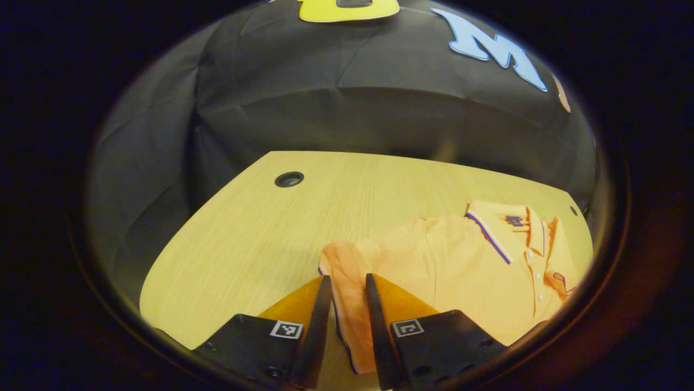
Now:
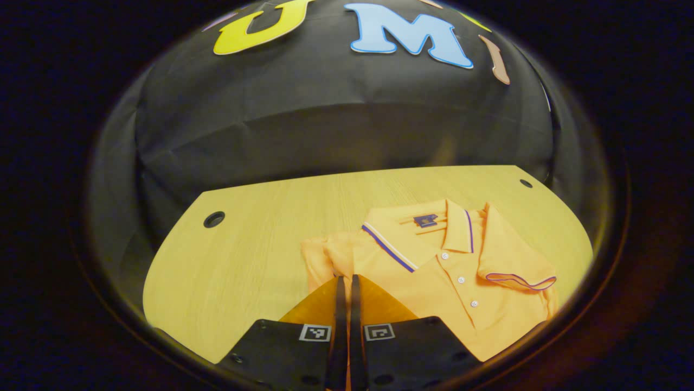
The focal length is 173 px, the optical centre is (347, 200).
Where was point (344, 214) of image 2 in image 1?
[445, 199]
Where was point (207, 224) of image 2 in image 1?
[279, 182]
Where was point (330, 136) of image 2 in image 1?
[427, 121]
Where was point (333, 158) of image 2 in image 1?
[424, 144]
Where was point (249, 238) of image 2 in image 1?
[341, 205]
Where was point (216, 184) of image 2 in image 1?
[285, 147]
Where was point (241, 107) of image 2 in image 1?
[334, 73]
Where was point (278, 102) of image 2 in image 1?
[379, 76]
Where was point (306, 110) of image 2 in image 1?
[407, 91]
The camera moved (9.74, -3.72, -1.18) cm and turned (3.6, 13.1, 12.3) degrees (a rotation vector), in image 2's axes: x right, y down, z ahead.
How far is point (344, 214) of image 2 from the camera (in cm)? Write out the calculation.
Match in image 1: (445, 199)
Lens distortion: too large to triangulate
Depth by eye ≈ 27.7 cm
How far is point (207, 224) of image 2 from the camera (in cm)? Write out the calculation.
Match in image 1: (279, 182)
Lens distortion: too large to triangulate
Depth by eye ≈ 26.1 cm
